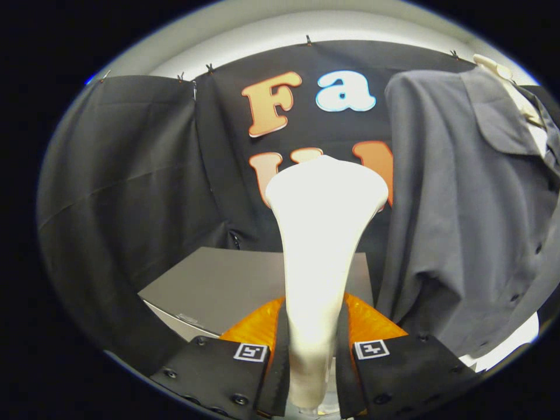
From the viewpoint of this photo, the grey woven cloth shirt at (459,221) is 4.4 inches away.
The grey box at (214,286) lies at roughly 15.9 inches from the camera.
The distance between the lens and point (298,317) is 4.0 inches.
